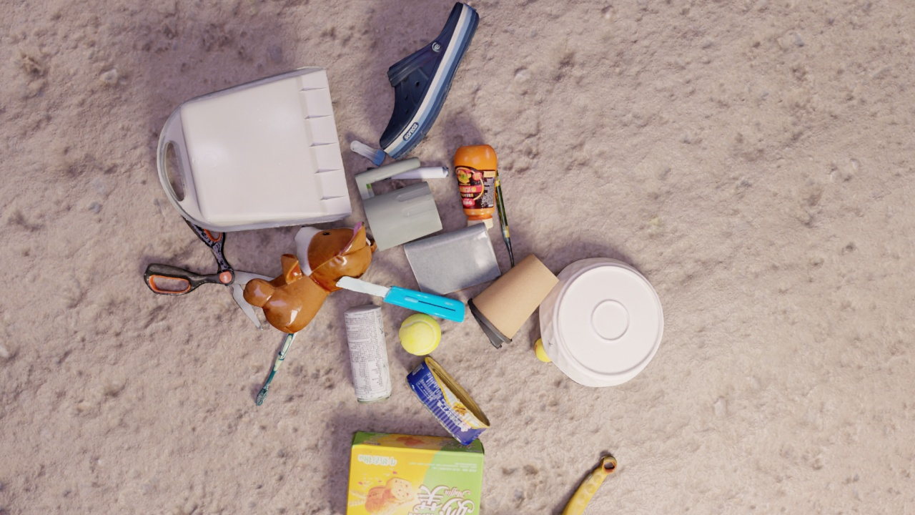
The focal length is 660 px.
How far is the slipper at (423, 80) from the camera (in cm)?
97.2
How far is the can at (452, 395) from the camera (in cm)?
102.8
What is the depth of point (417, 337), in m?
0.990
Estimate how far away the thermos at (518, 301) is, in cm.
100.7
